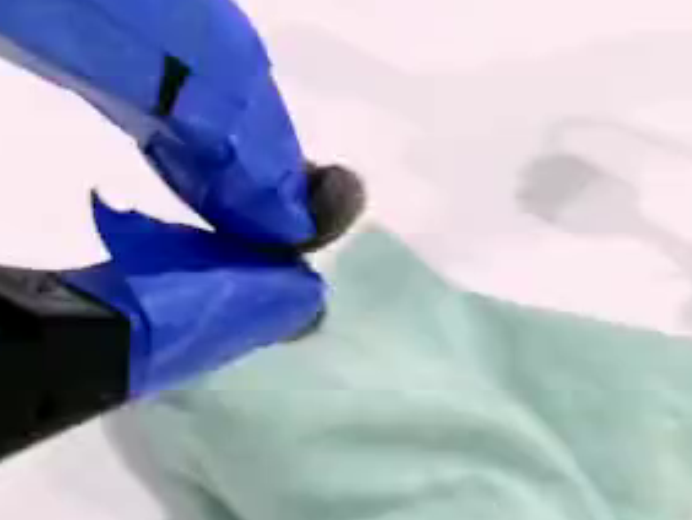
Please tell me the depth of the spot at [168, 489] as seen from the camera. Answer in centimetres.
26.2 centimetres

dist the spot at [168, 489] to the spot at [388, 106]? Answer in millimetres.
195 millimetres

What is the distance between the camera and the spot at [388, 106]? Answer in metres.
0.398 metres

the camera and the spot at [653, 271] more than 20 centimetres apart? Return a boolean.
true

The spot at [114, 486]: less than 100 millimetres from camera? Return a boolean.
false

